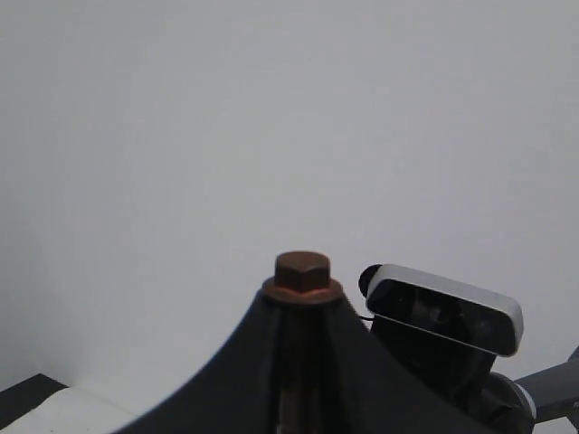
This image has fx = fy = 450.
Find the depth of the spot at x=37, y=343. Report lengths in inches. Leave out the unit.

26.8

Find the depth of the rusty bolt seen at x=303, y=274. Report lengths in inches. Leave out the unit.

4.3

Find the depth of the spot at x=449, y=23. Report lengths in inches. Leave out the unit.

19.7

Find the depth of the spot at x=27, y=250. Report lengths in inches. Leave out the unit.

25.9

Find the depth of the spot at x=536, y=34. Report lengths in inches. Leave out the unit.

19.2

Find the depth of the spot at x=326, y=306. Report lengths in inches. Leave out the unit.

4.1

